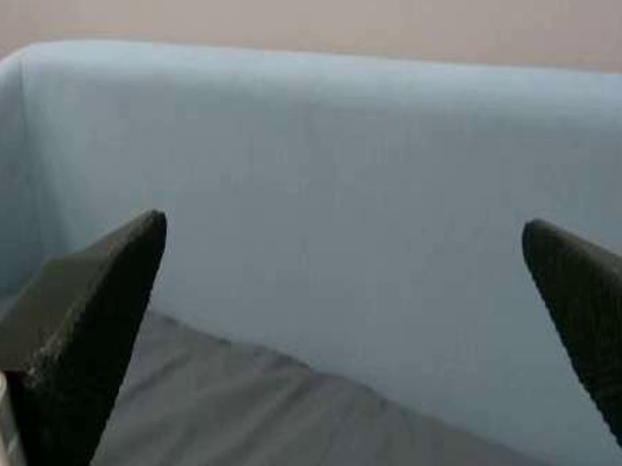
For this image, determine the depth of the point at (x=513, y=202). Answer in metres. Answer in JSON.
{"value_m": 0.58}
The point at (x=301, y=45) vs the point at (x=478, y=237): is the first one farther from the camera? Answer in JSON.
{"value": true}
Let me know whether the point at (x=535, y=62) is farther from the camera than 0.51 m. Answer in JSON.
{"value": true}
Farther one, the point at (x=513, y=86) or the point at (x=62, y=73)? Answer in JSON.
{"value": "point at (x=62, y=73)"}
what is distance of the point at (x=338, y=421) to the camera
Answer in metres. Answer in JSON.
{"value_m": 0.61}
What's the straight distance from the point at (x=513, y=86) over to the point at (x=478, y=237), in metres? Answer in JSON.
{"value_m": 0.15}
